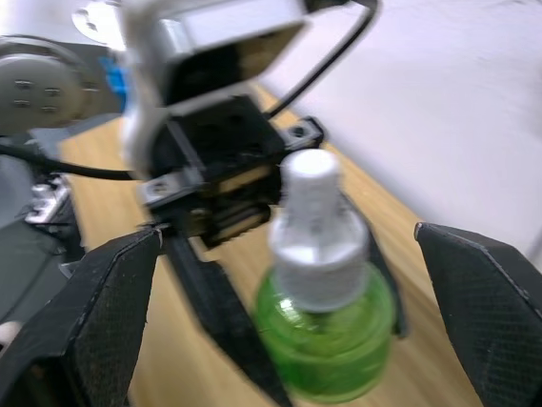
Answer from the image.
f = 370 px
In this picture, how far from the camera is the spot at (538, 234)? I'd estimate 290mm.
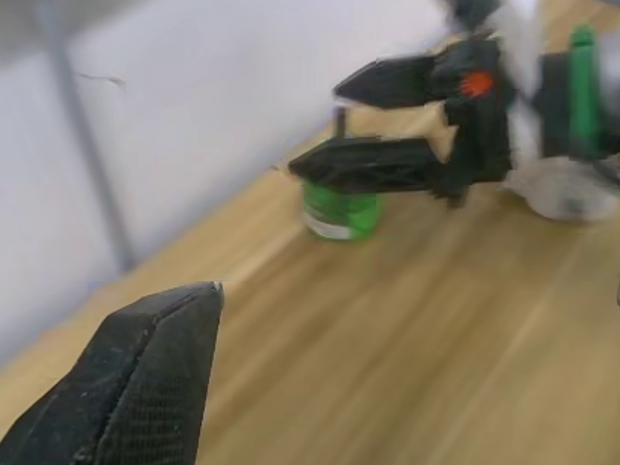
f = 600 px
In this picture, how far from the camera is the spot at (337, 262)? I'd estimate 340mm.
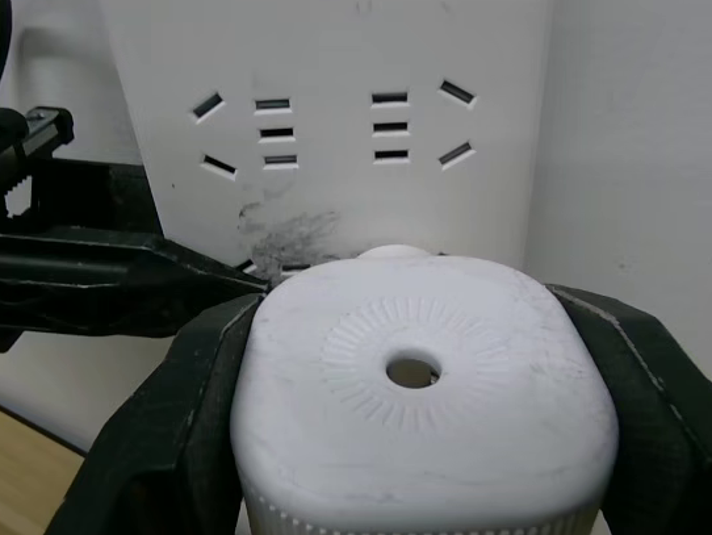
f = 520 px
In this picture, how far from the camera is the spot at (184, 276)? I'd estimate 117mm.
